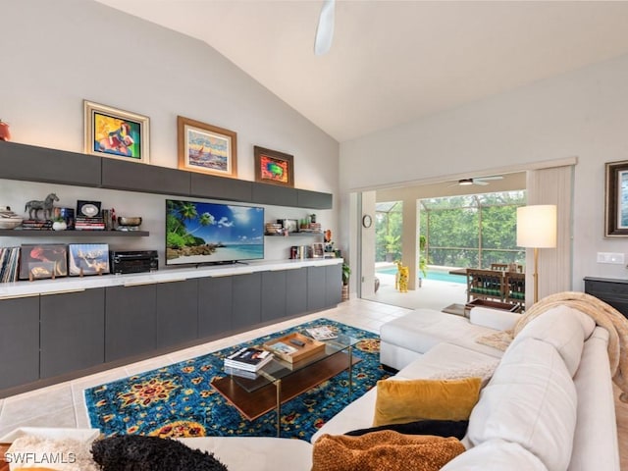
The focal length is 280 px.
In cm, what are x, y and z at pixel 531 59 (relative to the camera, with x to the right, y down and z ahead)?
(232, -188, 300)

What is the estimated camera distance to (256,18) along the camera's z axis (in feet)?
10.3

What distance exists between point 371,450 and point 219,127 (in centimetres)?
395

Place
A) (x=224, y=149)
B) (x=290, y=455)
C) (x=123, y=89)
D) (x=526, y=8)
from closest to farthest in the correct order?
1. (x=290, y=455)
2. (x=526, y=8)
3. (x=123, y=89)
4. (x=224, y=149)

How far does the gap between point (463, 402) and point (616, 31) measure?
12.1ft

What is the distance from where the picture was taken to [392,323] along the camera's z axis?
2635mm

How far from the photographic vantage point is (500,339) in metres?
2.28

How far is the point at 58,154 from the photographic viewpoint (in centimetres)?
248

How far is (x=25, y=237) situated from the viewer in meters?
2.56

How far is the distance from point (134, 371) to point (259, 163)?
9.82 feet

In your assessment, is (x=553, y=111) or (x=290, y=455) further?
(x=553, y=111)

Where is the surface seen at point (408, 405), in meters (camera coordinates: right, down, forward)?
(0.36, 0.65, 1.07)

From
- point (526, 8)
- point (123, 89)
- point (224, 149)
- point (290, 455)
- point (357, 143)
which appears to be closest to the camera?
point (290, 455)

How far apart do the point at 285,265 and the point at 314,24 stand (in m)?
2.94

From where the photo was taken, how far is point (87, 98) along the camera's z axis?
285 cm

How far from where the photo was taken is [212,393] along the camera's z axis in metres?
2.24

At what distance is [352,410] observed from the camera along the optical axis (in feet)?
4.62

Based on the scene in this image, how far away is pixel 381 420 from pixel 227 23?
13.5 ft

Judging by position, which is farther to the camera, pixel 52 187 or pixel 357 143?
pixel 357 143

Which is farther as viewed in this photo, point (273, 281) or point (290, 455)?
point (273, 281)

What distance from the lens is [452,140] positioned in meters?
3.96

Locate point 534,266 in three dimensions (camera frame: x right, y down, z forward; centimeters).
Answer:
(251, 35, 320)

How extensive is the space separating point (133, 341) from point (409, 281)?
18.3ft
